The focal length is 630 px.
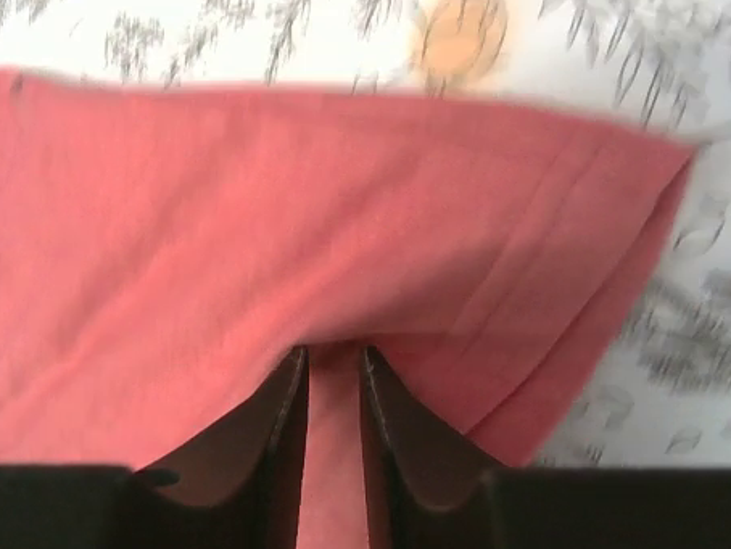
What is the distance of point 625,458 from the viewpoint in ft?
0.43

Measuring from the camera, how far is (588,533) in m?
0.03

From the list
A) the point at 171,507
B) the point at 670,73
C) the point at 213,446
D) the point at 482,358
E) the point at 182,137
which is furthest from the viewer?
the point at 182,137

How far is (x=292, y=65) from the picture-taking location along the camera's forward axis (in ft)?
0.49

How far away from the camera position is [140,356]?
0.613ft

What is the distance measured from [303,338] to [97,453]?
9.6 centimetres

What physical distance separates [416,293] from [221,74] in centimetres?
7.4

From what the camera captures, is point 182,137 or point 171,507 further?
point 182,137

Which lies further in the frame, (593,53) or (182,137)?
(182,137)

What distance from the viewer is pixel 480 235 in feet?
0.44

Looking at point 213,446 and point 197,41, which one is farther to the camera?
point 197,41

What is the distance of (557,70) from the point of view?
124mm

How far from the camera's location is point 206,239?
0.552ft

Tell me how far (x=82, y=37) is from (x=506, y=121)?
125mm

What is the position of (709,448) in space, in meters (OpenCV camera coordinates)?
(0.066, 0.033, 0.123)

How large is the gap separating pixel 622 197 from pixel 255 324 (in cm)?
9.4

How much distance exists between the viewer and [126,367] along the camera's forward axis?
190mm

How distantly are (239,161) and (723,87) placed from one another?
0.348ft

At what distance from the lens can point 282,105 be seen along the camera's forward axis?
0.15 metres

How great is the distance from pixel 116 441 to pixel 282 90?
0.12 metres

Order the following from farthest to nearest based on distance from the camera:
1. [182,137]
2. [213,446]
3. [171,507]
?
[182,137]
[213,446]
[171,507]

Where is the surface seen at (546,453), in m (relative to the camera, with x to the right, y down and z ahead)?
(0.039, 0.039, 0.138)

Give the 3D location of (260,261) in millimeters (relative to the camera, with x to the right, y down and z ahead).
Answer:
(-27, -3, 161)
